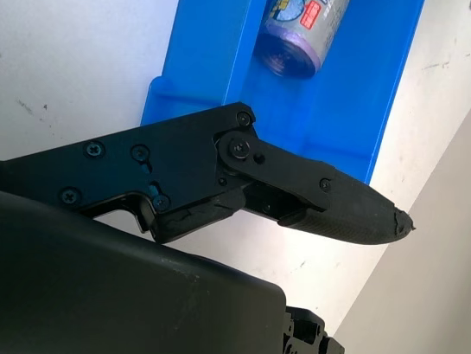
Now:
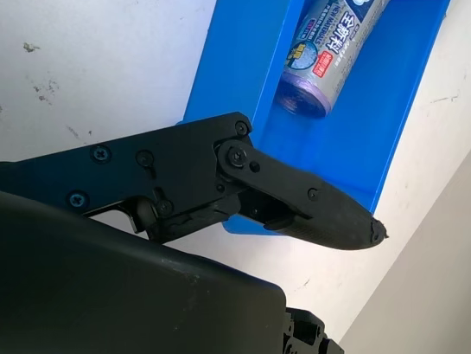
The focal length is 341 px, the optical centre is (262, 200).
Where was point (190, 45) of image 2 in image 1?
[154, 6]
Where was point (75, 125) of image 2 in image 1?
[27, 99]
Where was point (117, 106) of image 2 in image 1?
[74, 76]
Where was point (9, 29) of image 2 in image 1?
out of view
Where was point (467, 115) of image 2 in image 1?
[460, 82]
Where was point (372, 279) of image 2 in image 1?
[371, 256]
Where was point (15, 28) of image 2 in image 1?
out of view
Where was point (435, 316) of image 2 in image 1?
[437, 290]
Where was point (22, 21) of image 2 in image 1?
out of view
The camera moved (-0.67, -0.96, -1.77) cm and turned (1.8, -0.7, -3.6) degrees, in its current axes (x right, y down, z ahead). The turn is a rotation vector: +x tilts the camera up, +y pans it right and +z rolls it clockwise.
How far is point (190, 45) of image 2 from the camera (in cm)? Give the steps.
Match in image 1: (154, 6)
Lens distortion: small
Corrected for the turn = (154, 6) rotated by (-1.8, 0.7, 3.6) degrees = (172, 14)
Disparity in y = 14 − 45 = -31 px
Pixels from centre = 14 − 200 = -186 px
Depth = (focal length × move down − pixels from centre × move ahead) ÷ disparity = (341 × (-0.96) − (-186) × (-1.77)) ÷ (-31) = (-327.36 − 329.22) ÷ (-31) = -656.58 ÷ (-31) = 21.2 cm
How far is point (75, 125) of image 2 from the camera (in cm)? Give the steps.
Match in image 1: (27, 99)
Lens distortion: small
Corrected for the turn = (27, 99) rotated by (-1.8, 0.7, 3.6) degrees = (42, 97)
Disparity in x = 42 − 75 = -33 px
Pixels from centre = 42 − 262 = -220 px
Depth = (focal length × move right − pixels from centre × move ahead) ÷ disparity = (341 × (-0.67) − (-220) × (-1.77)) ÷ (-33) = (-228.47 − 389.4) ÷ (-33) = -617.87 ÷ (-33) = 18.7 cm
